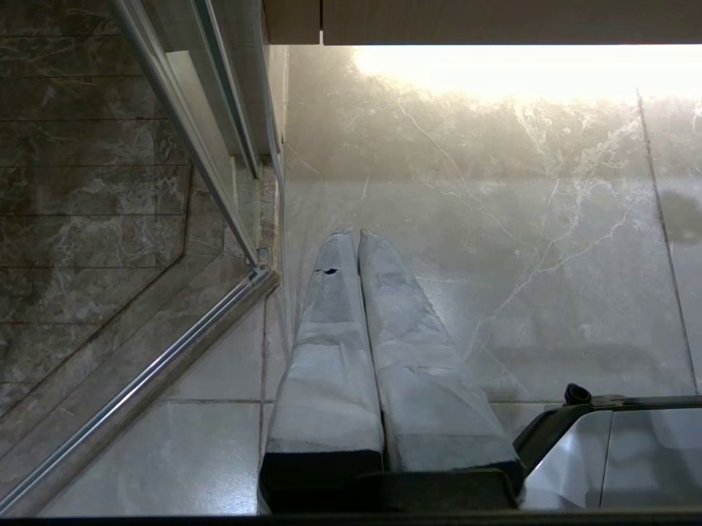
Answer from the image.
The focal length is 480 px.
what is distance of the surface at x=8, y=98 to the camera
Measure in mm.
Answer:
approx. 713 mm
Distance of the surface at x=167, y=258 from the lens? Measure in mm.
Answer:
approx. 654 mm
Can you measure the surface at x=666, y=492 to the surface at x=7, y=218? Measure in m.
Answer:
approx. 0.832 m
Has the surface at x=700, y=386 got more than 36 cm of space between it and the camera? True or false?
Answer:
true
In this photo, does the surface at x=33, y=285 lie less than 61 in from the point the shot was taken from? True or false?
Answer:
true
